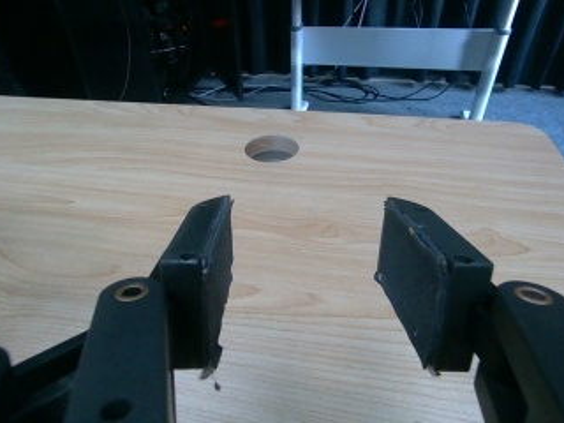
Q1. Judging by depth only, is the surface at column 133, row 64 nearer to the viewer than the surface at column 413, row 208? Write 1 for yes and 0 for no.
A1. 0

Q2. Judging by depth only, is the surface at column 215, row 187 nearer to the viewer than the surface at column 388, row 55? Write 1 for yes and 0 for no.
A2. 1

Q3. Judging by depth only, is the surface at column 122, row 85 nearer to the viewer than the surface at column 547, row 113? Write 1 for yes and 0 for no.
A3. 1

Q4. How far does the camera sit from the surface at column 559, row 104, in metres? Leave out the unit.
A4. 1.80

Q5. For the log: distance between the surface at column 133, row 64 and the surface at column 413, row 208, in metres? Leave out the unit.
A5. 1.56

